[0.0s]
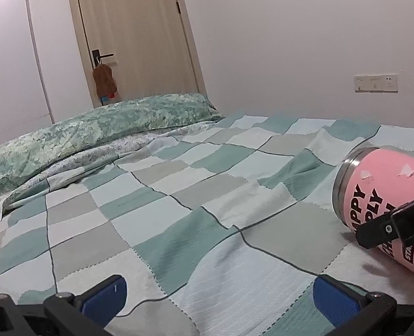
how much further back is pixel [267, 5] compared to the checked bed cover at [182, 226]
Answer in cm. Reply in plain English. The difference in camera distance, pixel [267, 5] minus the checked bed cover at [182, 226], is 132.7 cm.
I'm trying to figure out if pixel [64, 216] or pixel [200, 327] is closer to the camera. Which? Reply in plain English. Pixel [64, 216] and pixel [200, 327] differ in depth, and the closer of them is pixel [200, 327].
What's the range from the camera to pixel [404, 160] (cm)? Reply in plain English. Pixel [404, 160] has a depth from the camera of 18.6 cm.
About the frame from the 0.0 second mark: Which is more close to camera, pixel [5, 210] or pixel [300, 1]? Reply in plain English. Of pixel [5, 210] and pixel [300, 1], the one in front from the camera's view is pixel [5, 210].
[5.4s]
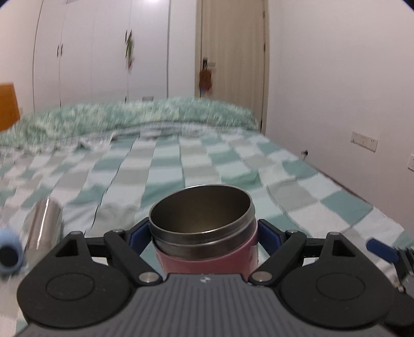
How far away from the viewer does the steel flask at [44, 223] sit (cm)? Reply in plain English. Relative to the camera, the steel flask at [44, 223] sits at a depth of 23.7 cm.
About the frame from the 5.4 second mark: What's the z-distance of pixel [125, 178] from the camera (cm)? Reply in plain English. Seen from the camera, pixel [125, 178] lies at a depth of 50.7 cm.
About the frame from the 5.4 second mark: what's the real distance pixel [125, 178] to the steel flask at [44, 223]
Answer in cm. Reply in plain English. Measured point to point, pixel [125, 178] and the steel flask at [44, 223] are 28.5 cm apart.
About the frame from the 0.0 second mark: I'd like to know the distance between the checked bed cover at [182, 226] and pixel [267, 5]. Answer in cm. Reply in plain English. Between the checked bed cover at [182, 226] and pixel [267, 5], the distance is 178.8 cm.
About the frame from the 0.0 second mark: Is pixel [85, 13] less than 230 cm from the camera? yes
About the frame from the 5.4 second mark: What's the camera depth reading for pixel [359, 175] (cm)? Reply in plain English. Pixel [359, 175] has a depth from the camera of 117.0 cm.
